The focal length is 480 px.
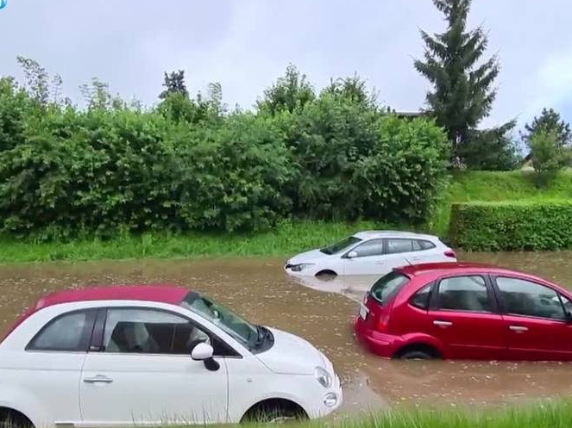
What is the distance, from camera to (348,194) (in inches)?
721

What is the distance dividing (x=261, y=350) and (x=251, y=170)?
12.4 meters

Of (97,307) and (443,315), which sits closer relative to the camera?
(97,307)

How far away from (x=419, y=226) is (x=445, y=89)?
41.0 feet

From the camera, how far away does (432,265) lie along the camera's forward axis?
7.26 metres

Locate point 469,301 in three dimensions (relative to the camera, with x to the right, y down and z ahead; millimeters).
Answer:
(2545, 1222, 6716)

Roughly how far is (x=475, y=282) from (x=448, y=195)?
60.5ft

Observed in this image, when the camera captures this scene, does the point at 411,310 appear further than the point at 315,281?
No

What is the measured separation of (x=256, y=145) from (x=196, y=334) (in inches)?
510

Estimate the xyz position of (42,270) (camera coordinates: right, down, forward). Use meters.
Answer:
(-6.66, 1.56, 13.08)

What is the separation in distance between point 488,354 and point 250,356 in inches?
151

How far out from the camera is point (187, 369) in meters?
4.48

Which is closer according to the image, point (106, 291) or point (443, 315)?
point (106, 291)

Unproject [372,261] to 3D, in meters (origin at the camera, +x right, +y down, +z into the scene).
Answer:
(2.19, 1.21, 12.27)

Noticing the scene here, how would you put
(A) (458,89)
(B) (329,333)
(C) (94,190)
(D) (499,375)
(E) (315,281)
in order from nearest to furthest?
1. (D) (499,375)
2. (B) (329,333)
3. (E) (315,281)
4. (C) (94,190)
5. (A) (458,89)

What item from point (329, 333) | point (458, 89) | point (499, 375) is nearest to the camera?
point (499, 375)

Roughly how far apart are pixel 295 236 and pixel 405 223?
467 cm

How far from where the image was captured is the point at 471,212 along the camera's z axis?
681 inches

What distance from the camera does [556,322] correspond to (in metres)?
6.66

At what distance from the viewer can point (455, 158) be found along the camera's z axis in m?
28.4

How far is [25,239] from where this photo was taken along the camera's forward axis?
1548 centimetres

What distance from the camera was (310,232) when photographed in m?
17.5

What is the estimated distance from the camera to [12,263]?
1399cm
